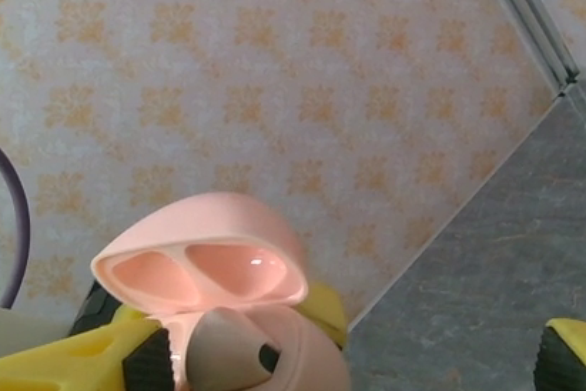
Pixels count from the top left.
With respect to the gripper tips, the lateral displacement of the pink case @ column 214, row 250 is 25 millimeters left.
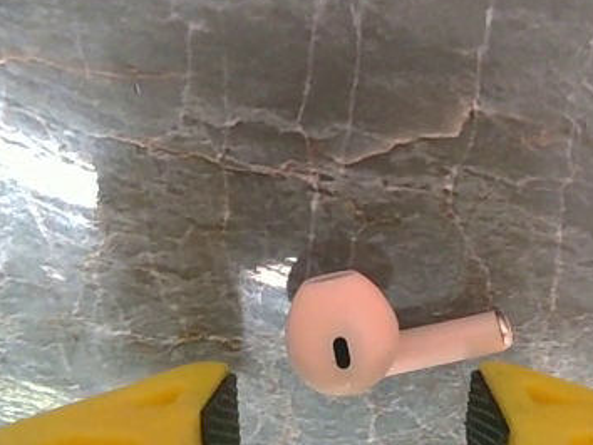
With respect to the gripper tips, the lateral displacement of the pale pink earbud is 1 millimeter left.
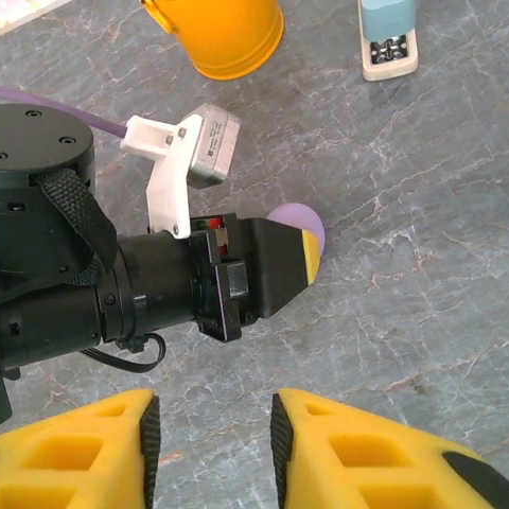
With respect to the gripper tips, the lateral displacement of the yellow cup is 12 millimeters right.
